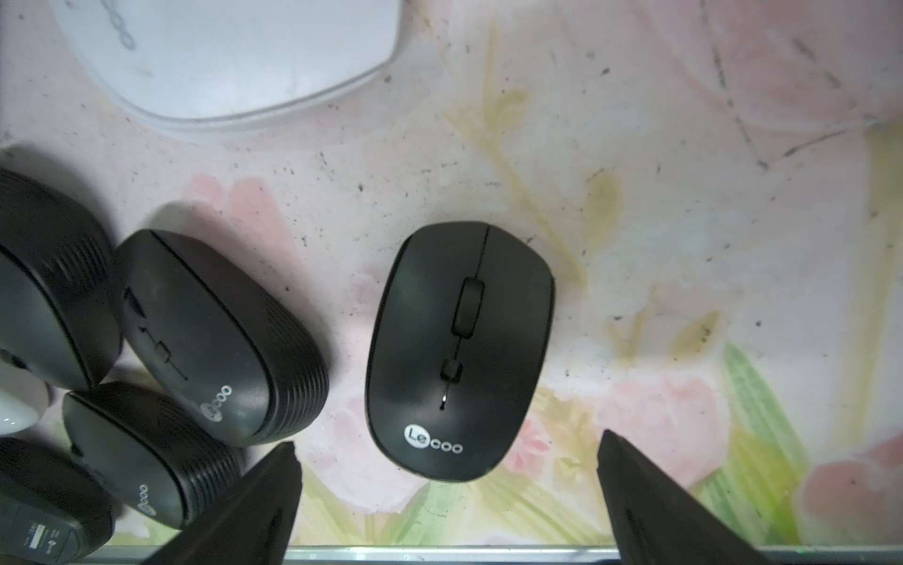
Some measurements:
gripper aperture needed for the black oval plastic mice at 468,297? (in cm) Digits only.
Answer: 5.7
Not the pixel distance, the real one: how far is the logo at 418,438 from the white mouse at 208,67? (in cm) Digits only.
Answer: 12.0
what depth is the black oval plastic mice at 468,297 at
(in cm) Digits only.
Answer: 10.1
